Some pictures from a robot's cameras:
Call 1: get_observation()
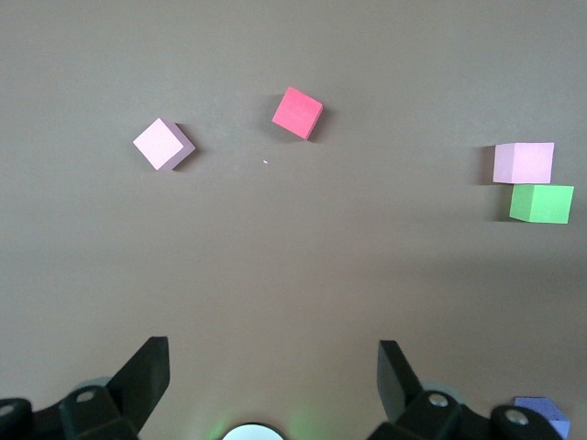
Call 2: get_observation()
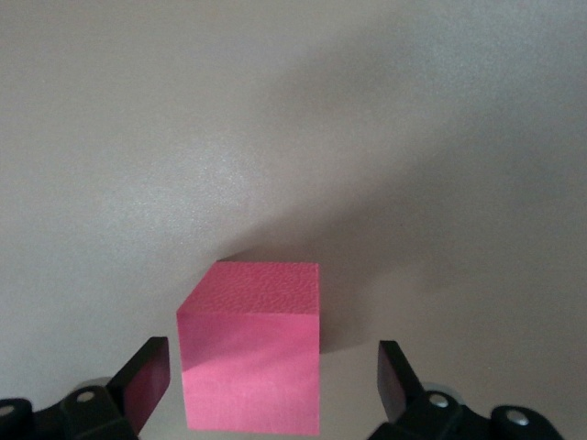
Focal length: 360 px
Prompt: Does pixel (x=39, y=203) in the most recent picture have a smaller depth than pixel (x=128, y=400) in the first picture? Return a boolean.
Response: false

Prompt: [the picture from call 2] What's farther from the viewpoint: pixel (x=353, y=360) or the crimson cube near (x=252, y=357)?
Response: pixel (x=353, y=360)

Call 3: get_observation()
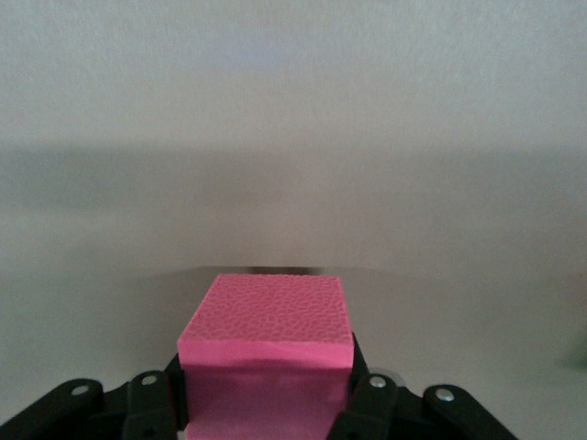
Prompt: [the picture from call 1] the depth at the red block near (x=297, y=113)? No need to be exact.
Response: 55 cm

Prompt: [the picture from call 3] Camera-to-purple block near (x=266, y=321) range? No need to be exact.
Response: 13 cm

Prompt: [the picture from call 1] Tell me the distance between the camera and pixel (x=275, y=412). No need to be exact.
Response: 72 cm

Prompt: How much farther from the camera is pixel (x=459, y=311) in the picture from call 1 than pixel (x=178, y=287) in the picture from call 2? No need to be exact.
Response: 45 cm

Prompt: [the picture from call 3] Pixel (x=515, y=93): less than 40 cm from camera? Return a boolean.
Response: true

